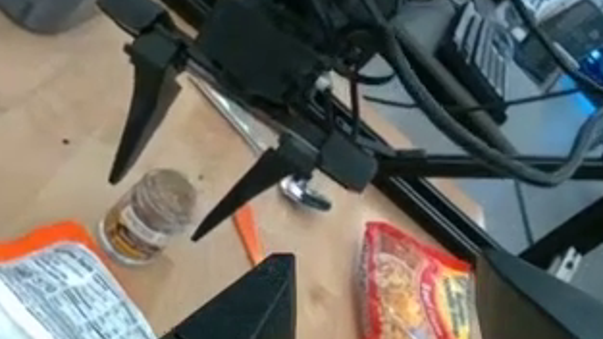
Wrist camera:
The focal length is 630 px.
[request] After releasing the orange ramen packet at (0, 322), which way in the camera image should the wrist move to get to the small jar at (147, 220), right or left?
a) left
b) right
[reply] b) right
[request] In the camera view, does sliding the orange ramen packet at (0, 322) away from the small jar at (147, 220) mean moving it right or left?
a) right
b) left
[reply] b) left
